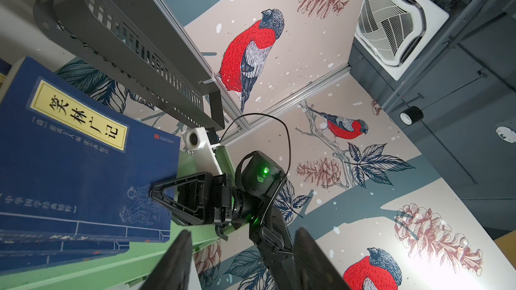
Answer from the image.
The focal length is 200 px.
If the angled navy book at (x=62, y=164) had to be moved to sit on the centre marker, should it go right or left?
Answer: Right
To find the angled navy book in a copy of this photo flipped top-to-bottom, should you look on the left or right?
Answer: Left
